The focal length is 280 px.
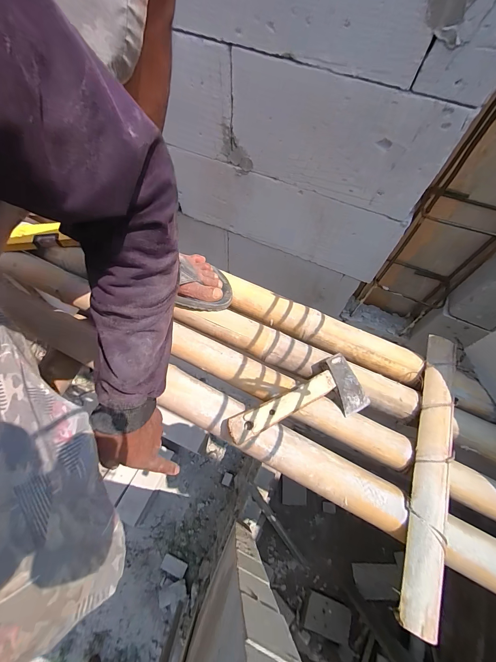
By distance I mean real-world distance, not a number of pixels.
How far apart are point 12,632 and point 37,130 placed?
0.936ft

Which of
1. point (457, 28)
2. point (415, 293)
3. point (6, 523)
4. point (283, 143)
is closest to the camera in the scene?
point (6, 523)

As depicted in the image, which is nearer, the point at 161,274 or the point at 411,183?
the point at 161,274

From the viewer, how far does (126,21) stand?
0.229 metres

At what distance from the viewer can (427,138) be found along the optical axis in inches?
17.96

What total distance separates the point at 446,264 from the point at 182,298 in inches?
26.50

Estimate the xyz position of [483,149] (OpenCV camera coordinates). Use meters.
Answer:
(0.437, -0.337, 0.527)

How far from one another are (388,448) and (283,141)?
59.3cm

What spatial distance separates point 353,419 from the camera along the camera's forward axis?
18.33 inches

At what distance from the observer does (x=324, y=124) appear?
509 millimetres

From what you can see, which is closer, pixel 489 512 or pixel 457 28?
pixel 457 28

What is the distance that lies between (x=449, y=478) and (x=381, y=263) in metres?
0.463

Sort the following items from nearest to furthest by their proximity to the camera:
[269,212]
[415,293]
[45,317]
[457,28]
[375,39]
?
1. [457,28]
2. [375,39]
3. [45,317]
4. [269,212]
5. [415,293]

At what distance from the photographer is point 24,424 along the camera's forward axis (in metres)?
0.230

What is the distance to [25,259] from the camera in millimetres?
582

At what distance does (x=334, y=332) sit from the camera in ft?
1.772

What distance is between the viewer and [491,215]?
2.000 ft

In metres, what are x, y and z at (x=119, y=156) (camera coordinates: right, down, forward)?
(-0.078, -0.106, 0.173)

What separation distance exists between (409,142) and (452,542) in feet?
2.003

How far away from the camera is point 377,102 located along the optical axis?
44.9cm

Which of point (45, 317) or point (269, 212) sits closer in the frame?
point (45, 317)

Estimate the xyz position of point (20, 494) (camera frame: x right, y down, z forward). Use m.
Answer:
(-0.163, 0.117, 0.203)

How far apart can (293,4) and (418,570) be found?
0.793 meters
